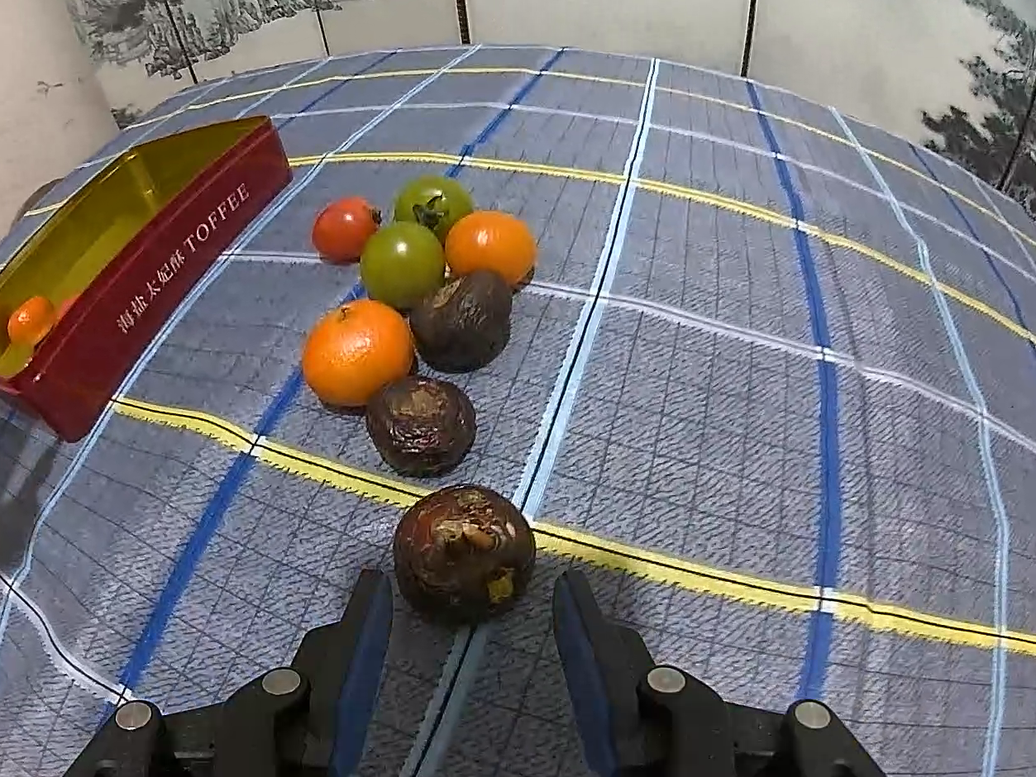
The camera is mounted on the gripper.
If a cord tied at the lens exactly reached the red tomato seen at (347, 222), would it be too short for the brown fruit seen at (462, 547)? No
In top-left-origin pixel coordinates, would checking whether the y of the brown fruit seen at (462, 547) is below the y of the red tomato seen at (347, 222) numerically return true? No
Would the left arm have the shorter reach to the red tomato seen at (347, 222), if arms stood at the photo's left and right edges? Yes
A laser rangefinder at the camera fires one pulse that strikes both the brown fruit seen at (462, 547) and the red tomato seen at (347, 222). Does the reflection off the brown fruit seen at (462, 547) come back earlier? Yes
